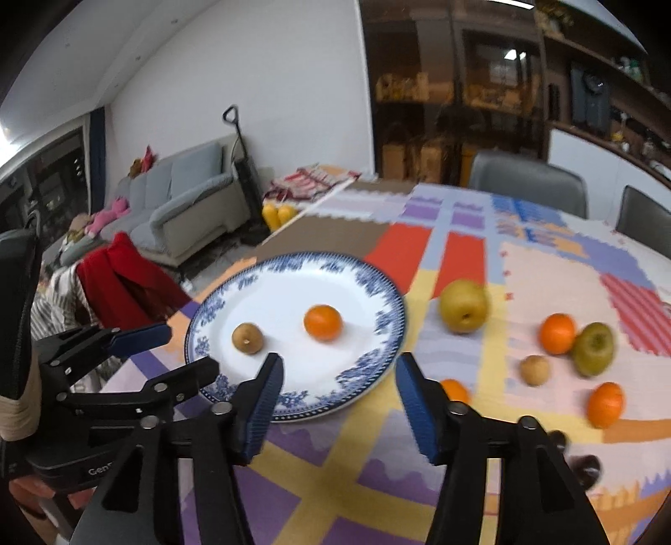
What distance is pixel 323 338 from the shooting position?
0.220m

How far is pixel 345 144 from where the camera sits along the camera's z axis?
1491mm

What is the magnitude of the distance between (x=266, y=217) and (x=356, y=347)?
1.191m

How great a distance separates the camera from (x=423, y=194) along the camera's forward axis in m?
0.524

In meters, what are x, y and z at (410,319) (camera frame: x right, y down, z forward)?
(0.069, 0.029, 0.243)

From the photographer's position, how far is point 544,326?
18.1 centimetres

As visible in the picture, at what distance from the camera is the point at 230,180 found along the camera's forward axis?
1.773 meters

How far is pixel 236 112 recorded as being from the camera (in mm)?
1409

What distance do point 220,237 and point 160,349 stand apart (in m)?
2.231

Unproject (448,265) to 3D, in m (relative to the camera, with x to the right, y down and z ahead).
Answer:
(0.138, -0.030, 0.306)

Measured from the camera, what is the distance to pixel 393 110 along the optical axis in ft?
3.498

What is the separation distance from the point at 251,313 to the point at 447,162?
1.260m

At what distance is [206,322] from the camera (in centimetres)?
24.8

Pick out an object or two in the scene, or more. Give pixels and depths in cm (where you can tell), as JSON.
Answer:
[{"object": "orange", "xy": [323, 322], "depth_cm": 21.4}, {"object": "blue-and-white plate", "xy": [378, 289], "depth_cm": 26.5}, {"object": "small brown fruit", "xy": [248, 338], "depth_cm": 21.3}, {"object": "green apple", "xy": [594, 348]}, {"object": "patchwork tablecloth", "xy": [336, 474], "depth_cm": 13.8}]

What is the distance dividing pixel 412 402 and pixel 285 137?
1941 mm

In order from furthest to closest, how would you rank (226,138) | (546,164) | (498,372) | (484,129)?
(226,138) > (484,129) > (546,164) > (498,372)

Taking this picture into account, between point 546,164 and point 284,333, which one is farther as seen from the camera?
point 546,164

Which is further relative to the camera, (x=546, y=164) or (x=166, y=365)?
(x=546, y=164)
